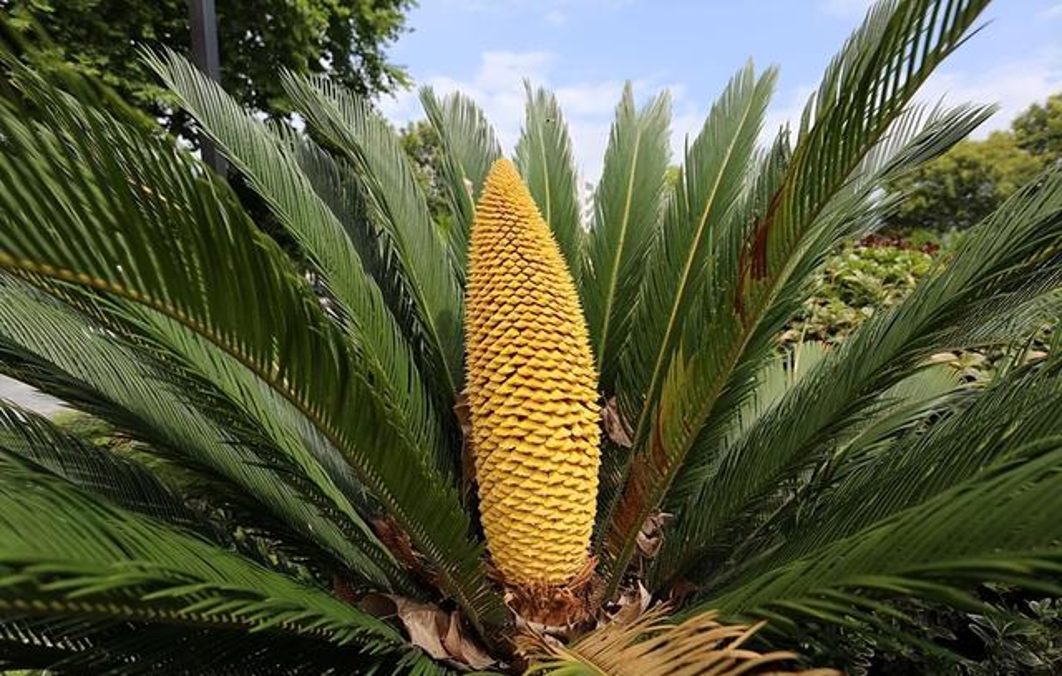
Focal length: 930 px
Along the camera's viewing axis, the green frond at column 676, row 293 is 1156 mm out.
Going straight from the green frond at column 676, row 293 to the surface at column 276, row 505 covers 534 mm.
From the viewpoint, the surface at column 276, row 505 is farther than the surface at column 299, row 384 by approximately 263 mm.
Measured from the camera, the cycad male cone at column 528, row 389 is 953 mm away.
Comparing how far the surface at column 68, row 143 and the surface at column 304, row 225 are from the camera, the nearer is the surface at column 68, row 143.
